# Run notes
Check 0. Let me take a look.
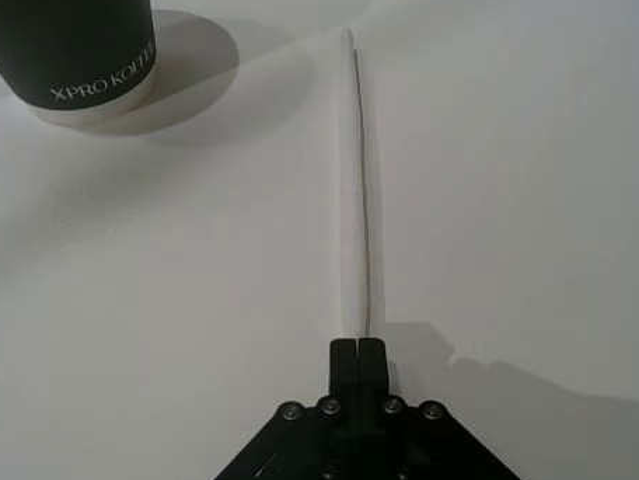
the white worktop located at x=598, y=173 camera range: 233 mm
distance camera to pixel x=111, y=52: 217 mm
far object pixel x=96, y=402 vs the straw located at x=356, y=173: the straw located at x=356, y=173
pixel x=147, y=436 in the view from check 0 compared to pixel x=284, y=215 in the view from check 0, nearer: pixel x=147, y=436 in the view from check 0
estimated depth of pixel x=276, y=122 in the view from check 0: 247 mm
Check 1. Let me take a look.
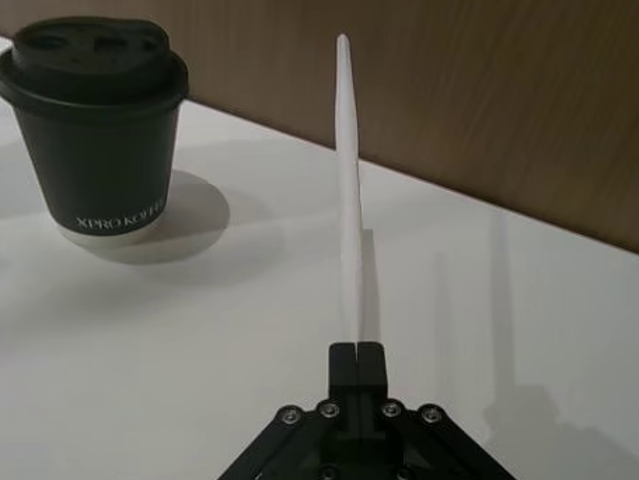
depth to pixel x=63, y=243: 310 mm
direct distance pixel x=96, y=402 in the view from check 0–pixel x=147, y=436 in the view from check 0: 21 mm
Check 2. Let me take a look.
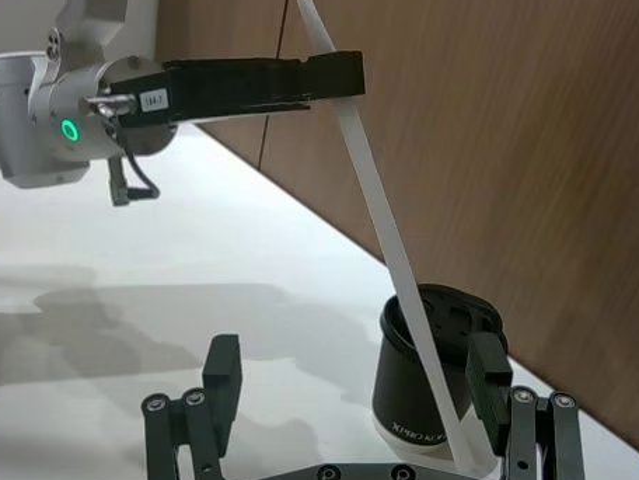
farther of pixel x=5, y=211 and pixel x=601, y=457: pixel x=5, y=211
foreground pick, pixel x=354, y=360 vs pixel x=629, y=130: pixel x=629, y=130
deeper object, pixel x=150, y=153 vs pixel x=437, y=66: pixel x=437, y=66
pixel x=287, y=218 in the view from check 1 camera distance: 360 mm
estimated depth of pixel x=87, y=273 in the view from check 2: 522 mm
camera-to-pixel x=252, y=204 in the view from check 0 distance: 221 mm
